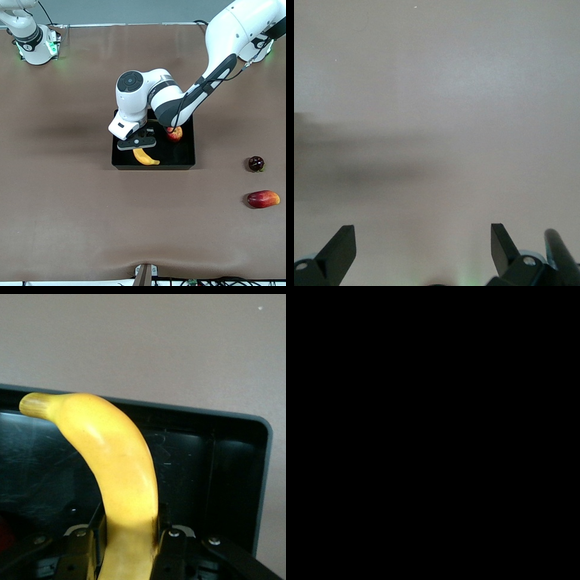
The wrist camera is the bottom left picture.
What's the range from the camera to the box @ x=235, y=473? 212 millimeters
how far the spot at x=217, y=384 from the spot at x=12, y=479 257 millimeters
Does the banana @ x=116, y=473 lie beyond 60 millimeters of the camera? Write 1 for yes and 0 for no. 1
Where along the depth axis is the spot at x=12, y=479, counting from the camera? 262 millimeters
